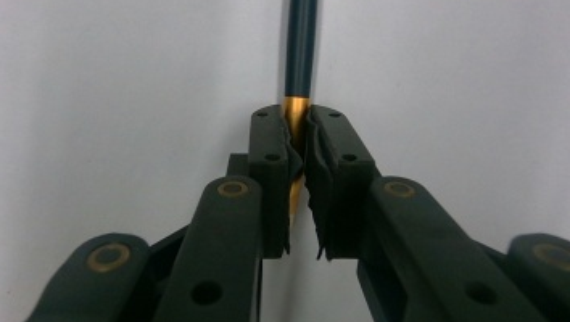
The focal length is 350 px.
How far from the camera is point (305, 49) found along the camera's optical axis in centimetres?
10.3

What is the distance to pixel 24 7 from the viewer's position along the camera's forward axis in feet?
0.315

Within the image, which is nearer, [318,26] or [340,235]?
[340,235]

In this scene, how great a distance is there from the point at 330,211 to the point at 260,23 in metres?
0.061

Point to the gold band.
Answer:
(295, 108)

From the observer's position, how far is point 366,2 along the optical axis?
0.348 feet

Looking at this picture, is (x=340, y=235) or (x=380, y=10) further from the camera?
(x=380, y=10)

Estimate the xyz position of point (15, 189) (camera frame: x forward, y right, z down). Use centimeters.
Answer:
(10.5, -8.4, 0.9)

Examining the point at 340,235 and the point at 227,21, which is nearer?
the point at 340,235

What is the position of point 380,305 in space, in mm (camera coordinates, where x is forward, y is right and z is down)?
(72, 19, 29)

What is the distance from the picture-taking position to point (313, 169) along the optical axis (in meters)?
0.089

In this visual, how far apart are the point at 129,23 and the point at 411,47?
8.6cm

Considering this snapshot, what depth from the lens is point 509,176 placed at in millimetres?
121

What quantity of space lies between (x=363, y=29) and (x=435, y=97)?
32 millimetres

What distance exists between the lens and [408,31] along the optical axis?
0.358ft

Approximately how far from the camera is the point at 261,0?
0.103 meters

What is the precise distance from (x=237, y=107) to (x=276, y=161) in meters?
0.040

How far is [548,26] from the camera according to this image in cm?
11.3
